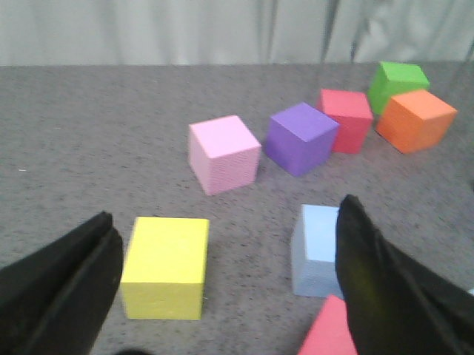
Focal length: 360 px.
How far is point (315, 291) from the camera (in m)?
0.33
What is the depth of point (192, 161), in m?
0.44
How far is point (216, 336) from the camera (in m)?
0.30
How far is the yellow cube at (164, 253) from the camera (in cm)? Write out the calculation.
Physical size ≈ 8.1 cm
Opposite edges: (159, 318), (167, 218)
Size in pixels = sqrt((167 - 159)^2 + (318 - 218)^2) = 100 px
Depth = focal length * physical size / size in pixels = 360 * 8.1 / 100 = 29.2 cm
